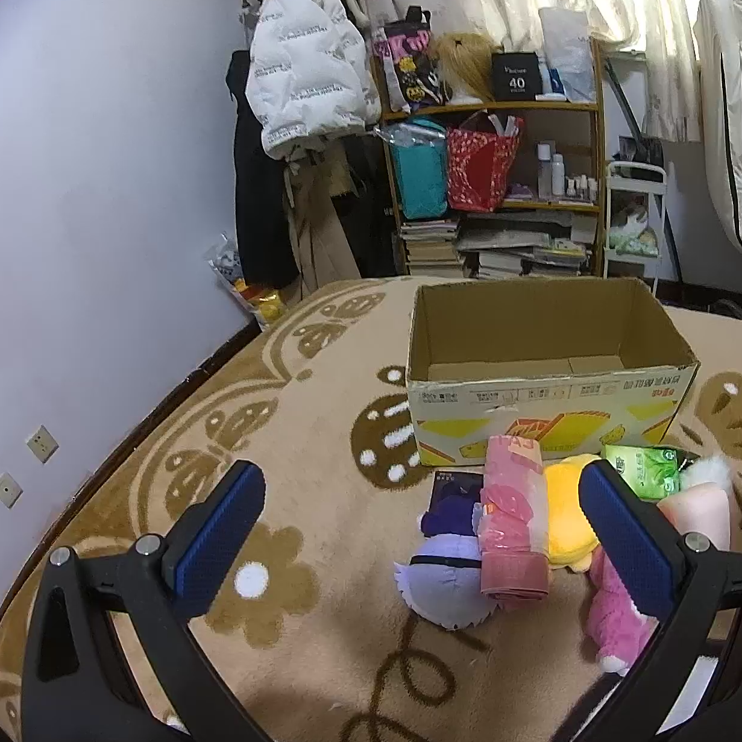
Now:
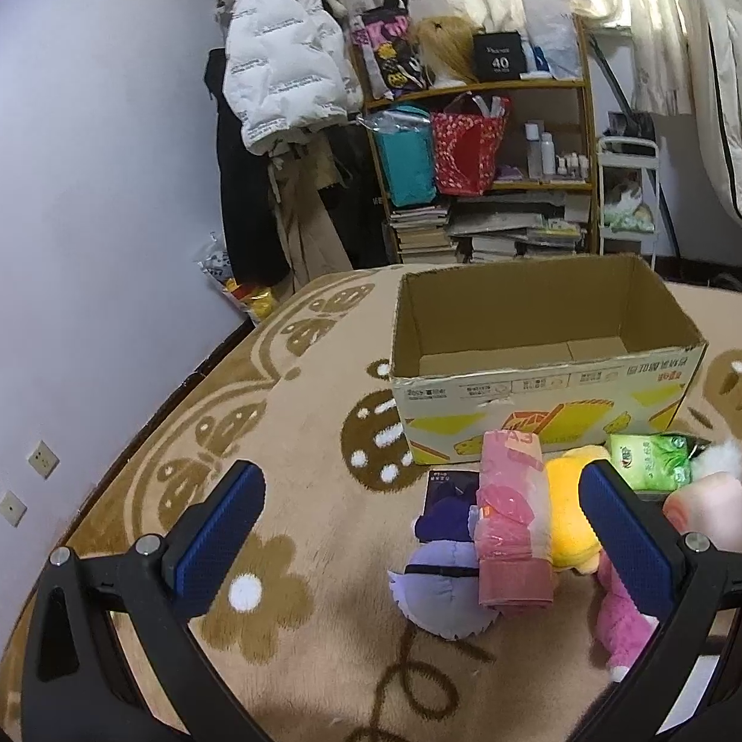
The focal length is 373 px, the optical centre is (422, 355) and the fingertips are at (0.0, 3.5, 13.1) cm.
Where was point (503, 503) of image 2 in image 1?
[505, 502]
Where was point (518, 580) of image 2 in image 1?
[517, 572]
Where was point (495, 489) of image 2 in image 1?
[497, 488]
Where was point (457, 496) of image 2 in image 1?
[461, 495]
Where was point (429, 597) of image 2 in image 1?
[433, 586]
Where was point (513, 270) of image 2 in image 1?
[522, 287]
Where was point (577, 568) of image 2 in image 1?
[571, 566]
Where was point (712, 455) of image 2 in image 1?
[701, 468]
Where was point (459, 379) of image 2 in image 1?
[470, 385]
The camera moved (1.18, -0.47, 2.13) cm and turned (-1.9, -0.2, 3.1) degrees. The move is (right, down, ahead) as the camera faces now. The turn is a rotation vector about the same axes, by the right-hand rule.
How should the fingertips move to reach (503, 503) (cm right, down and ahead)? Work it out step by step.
Same point in image 1: (505, 502)
Lens distortion: small
Corrected for the turn = (505, 502) rotated by (1.9, 0.2, -3.1) degrees = (513, 483)
Parallax in y = 483 - 503 = -20 px
Pixels from centre = 483 - 355 = 128 px
Depth = (focal length * move down - pixels from centre * move ahead) / parallax = (373 * (-0.47) - 128 * 2.13) / (-20) = (-175.31 - 272.64) / (-20) = -447.95 / (-20) = 22.4 cm
Right of the camera ~ 5.3 cm
Down from the camera ~ 9.6 cm
Offset = (right, down, depth) - fingertips = (5.3, 9.6, 22.4) - (0.0, 3.5, 13.1) = (5.3, 6.1, 9.3) cm
If I closed now, would that point be between the fingertips? no
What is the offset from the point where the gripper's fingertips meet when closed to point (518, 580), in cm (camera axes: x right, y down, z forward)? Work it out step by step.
Same point in image 1: (517, 572)
Lens distortion: too large to triangulate
Depth ~ 17.8 cm
Right of the camera ~ 5.4 cm
Down from the camera ~ 12.7 cm
Offset = (right, down, depth) - fingertips = (5.4, 12.7, 17.8) - (0.0, 3.5, 13.1) = (5.4, 9.2, 4.7) cm
If I closed now, would that point be between the fingertips? no
